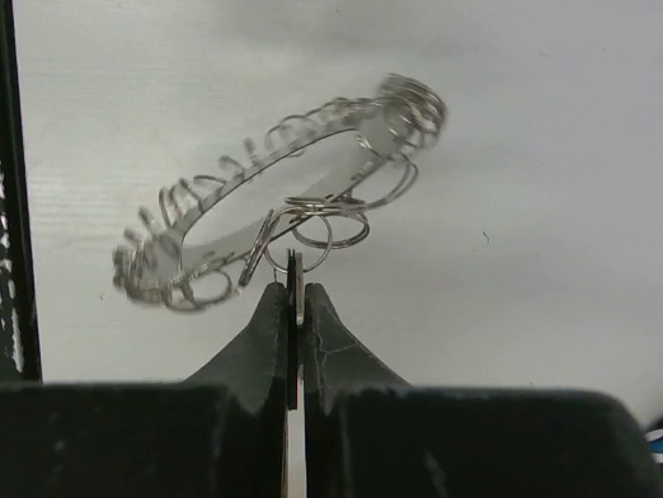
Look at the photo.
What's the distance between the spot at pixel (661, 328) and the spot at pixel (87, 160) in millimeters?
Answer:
428 millimeters
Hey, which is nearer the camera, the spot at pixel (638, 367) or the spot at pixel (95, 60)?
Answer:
the spot at pixel (95, 60)
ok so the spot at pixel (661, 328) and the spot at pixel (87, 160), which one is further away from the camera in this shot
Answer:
the spot at pixel (661, 328)
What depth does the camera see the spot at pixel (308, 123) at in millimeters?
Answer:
313 millimeters
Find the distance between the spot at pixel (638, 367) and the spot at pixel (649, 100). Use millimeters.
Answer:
200 millimeters
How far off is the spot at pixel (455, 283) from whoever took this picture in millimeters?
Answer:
356 millimeters
